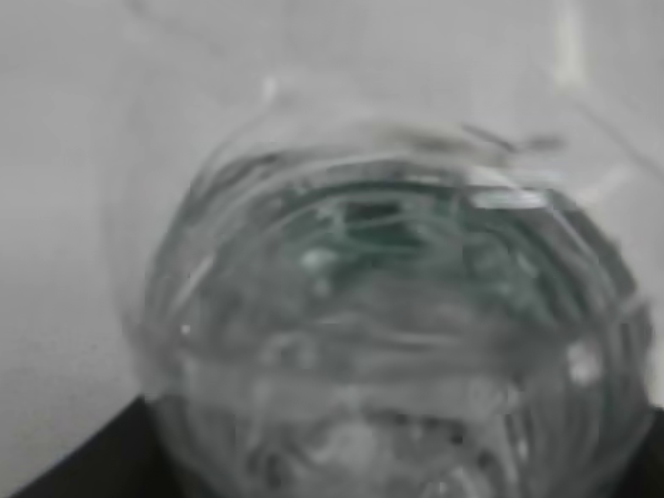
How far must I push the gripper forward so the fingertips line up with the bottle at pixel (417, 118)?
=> ~18.6 cm
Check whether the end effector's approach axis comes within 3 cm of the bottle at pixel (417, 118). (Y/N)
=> Y
